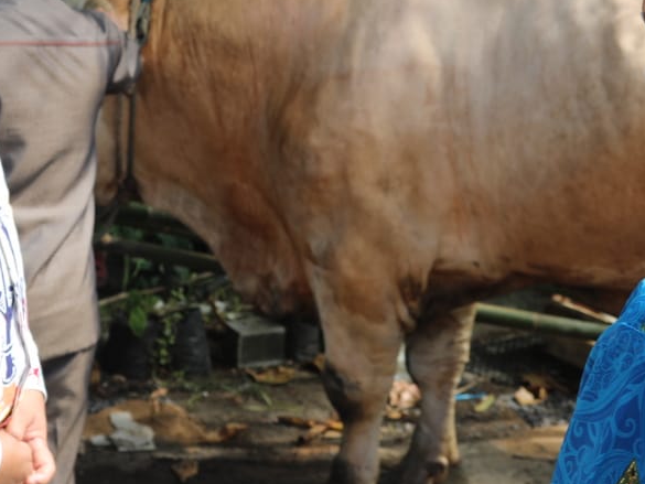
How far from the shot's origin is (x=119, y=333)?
572 cm

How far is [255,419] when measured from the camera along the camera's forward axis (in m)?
5.51

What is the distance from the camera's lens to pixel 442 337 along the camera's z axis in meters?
4.84

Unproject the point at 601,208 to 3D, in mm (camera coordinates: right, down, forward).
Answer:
(791, -96, 4041)

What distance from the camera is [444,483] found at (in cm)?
495

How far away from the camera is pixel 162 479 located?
16.2ft

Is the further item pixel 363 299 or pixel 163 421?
pixel 163 421

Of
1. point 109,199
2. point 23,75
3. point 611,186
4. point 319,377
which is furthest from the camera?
point 319,377

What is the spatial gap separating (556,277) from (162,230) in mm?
1718

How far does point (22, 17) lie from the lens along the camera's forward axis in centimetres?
341

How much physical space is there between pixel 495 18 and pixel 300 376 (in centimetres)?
228

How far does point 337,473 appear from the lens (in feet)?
15.0

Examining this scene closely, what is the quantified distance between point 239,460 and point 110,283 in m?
1.30

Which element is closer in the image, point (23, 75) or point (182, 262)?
point (23, 75)

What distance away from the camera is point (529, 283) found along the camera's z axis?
14.4 ft

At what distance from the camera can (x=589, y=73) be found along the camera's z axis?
3992 mm

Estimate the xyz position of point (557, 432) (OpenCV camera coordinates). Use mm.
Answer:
(887, 720, 5430)

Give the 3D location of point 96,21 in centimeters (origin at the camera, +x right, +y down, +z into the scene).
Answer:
(-60, -58, 364)

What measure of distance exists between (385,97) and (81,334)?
48.7 inches

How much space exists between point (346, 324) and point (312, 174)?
0.48 metres

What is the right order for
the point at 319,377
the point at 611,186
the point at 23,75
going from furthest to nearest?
the point at 319,377
the point at 611,186
the point at 23,75

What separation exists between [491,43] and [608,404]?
3.12 metres

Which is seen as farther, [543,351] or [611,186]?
[543,351]
